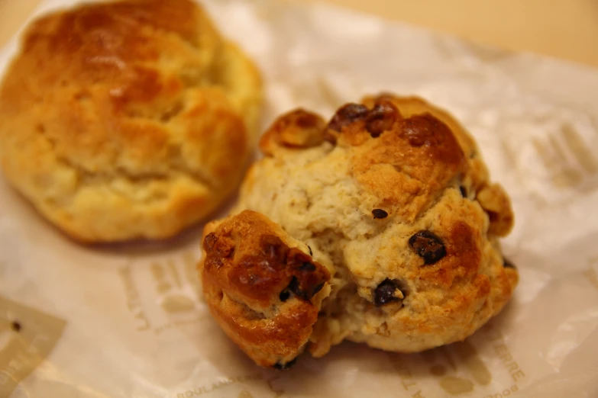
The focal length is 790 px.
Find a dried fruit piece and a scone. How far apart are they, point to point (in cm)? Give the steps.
Dried fruit piece: at (428, 246), depth ~ 20.5 cm
Scone: at (362, 234), depth ~ 21.0 cm
Gap across the image ~ 1.7 cm
Depth gap = 21.0 - 20.5 = 0.5 cm
Distance = sqrt(gap across the image**2 + depth gap**2) = sqrt(1.7**2 + 0.5**2) = 1.8 cm
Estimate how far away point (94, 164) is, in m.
0.249
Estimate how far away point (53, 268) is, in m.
0.252
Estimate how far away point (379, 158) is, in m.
0.213
